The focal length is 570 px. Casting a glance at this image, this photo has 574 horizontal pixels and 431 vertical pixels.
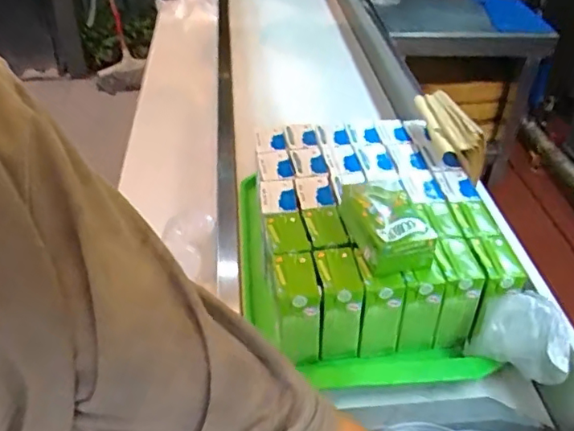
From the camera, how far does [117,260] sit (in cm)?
25.4

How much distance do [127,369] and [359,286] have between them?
1.067ft

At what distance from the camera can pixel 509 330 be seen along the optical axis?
55.9 centimetres

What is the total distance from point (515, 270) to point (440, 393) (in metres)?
0.147

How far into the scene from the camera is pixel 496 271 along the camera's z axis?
0.585 m

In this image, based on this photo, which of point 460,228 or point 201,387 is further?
point 460,228

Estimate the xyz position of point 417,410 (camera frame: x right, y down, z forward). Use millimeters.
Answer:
(126, 187, 550)

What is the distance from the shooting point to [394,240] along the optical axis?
1.861 feet

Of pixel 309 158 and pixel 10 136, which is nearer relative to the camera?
pixel 10 136

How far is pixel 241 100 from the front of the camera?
134.9 centimetres

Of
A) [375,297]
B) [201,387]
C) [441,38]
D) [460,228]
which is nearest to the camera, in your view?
[201,387]

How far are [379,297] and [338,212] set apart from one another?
0.405ft

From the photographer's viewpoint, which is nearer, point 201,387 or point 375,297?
point 201,387

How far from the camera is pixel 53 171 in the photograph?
8.95 inches

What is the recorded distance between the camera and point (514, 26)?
1.269 metres

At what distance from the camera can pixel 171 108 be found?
1786 millimetres

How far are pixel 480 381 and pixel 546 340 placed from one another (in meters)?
0.075

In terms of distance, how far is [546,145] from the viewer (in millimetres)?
2026

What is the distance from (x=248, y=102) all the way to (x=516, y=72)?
1.989 ft

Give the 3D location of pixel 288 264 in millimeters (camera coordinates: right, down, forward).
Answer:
(1, 51, 586)

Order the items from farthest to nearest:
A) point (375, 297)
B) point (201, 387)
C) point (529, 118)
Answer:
point (529, 118), point (375, 297), point (201, 387)

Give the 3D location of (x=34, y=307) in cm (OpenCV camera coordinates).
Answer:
(-9.9, 3.6, 22.5)

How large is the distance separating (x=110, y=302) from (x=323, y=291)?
334mm
